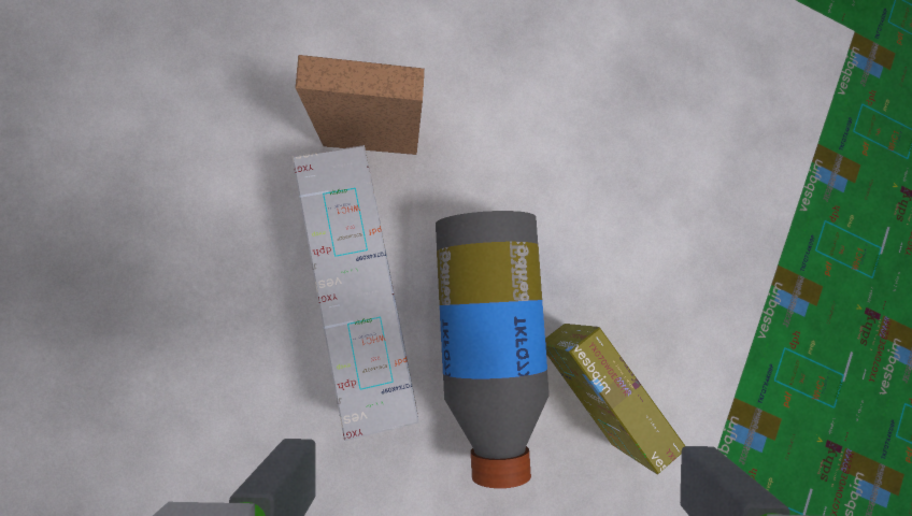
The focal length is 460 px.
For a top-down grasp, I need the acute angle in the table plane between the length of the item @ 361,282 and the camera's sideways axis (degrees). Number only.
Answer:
78
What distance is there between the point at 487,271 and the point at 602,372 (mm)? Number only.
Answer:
74
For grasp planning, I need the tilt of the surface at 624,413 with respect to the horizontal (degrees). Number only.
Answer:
1
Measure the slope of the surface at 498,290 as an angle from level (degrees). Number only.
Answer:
2
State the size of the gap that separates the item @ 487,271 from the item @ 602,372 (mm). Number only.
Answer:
5
